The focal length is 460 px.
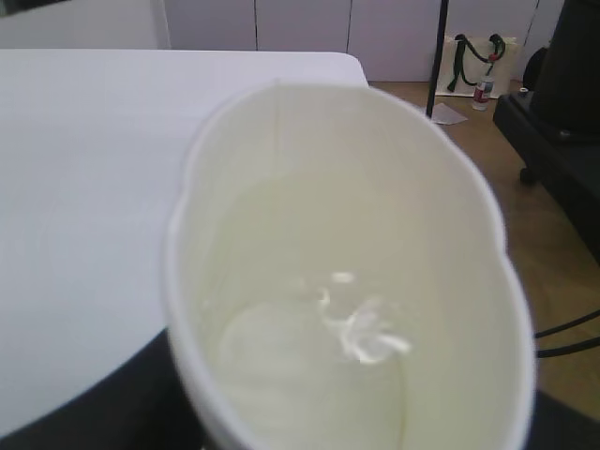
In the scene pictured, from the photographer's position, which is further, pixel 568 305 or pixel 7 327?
pixel 568 305

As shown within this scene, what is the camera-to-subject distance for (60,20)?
1102 millimetres

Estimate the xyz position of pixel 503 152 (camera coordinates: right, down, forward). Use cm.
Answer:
(75.7, -21.3, 172.3)

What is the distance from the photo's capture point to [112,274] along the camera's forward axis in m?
0.262

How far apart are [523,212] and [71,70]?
4.468ft

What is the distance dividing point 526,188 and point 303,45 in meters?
1.077

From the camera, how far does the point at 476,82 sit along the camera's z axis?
203.3cm

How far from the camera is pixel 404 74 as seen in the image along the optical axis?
6.939 feet

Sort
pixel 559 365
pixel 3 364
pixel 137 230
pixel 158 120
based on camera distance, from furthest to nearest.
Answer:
pixel 559 365 → pixel 158 120 → pixel 137 230 → pixel 3 364

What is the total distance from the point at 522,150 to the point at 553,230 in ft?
3.965

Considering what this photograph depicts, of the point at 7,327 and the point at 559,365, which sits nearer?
the point at 7,327

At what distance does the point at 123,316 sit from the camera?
239mm

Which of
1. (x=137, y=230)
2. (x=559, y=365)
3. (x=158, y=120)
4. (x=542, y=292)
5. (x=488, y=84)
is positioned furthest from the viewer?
(x=488, y=84)

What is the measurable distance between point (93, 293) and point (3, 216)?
0.331 ft

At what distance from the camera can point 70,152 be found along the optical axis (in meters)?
0.358

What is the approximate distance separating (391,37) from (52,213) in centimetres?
194.4

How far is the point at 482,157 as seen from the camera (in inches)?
66.83

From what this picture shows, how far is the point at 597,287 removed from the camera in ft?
4.015

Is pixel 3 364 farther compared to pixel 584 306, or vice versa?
pixel 584 306

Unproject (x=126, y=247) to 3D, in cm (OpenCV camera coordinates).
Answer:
(-10.5, 2.2, 27.9)

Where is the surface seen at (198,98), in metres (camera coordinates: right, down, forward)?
(-0.096, -0.105, 0.436)

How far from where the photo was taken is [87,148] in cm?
36.3

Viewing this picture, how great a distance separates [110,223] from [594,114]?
32.6 centimetres
